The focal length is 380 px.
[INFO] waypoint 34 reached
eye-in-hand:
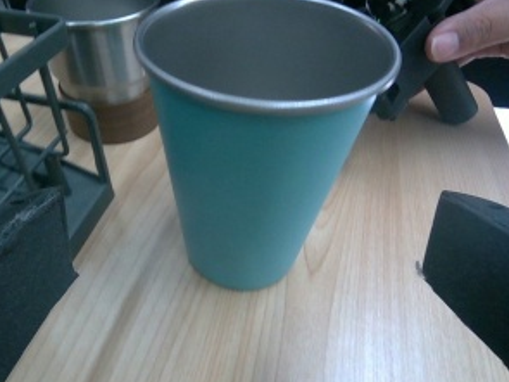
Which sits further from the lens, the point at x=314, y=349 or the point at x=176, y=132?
The point at x=314, y=349
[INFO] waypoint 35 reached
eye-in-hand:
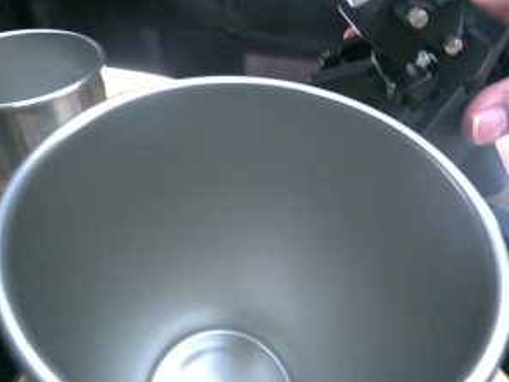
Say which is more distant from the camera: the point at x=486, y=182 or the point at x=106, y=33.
The point at x=106, y=33
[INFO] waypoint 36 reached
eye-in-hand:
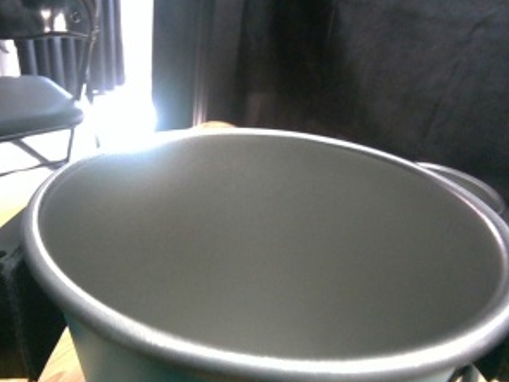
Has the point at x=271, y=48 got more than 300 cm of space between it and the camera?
No
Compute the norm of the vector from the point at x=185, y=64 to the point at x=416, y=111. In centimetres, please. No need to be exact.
79 cm
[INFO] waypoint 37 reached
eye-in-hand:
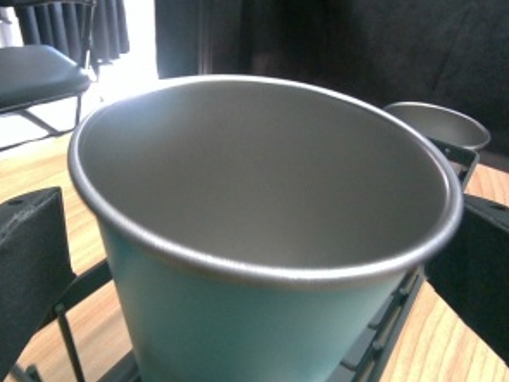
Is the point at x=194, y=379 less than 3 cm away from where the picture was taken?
No
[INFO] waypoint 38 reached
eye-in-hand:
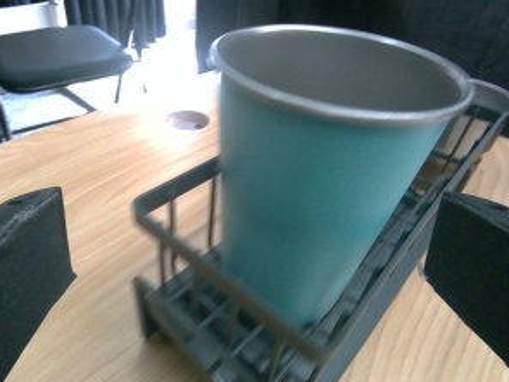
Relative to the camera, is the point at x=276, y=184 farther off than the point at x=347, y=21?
No
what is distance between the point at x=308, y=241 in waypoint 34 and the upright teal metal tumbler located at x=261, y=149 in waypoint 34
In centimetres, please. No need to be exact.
11 cm
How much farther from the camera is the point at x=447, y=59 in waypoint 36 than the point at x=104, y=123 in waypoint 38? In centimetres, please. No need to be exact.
70 cm
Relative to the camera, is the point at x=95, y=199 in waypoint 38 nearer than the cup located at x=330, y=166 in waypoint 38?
No
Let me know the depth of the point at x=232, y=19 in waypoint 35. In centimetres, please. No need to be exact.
104 cm
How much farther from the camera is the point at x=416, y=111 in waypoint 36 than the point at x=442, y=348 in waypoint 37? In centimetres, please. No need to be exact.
93 cm
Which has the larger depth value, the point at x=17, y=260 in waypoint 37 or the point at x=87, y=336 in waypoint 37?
The point at x=87, y=336 in waypoint 37
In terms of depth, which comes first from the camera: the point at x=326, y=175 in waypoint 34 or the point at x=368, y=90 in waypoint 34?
The point at x=368, y=90 in waypoint 34
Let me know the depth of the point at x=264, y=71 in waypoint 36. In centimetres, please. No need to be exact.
144 cm
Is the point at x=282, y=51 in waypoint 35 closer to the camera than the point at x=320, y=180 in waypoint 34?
No
